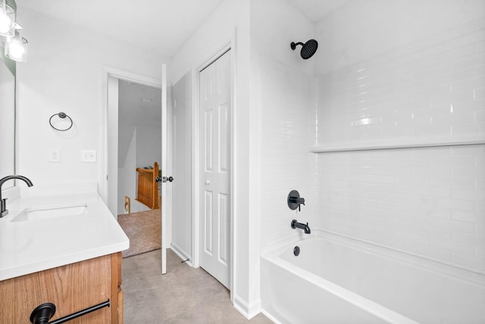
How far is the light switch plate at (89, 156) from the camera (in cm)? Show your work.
Endpoints: (81, 156), (96, 156)
True size ≈ 15.4 cm
Size in pixels = 96 - 81 = 15 px
Focal length ≈ 210 px
Depth = focal length * true size / size in pixels = 210 * 15.4 / 15 = 215.6 cm
